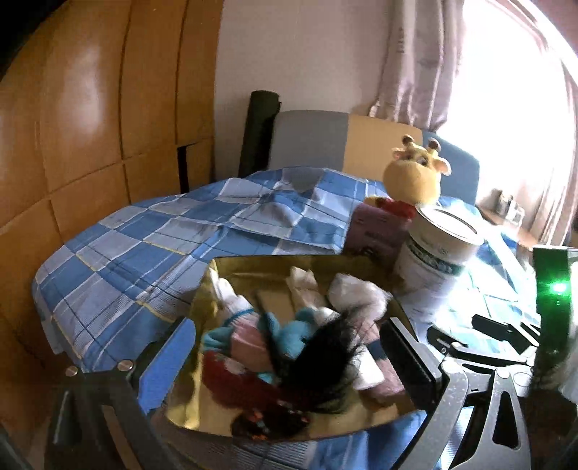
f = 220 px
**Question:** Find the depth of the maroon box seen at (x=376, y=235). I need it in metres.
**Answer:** 0.364 metres

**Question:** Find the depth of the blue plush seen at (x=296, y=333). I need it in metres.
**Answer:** 0.222 metres

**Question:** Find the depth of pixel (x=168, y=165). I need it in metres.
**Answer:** 0.981 metres

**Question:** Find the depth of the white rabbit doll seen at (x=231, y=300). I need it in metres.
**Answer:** 0.282 metres

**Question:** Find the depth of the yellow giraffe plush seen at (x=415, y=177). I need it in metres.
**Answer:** 0.306 metres

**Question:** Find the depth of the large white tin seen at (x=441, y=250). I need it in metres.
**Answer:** 0.253 metres

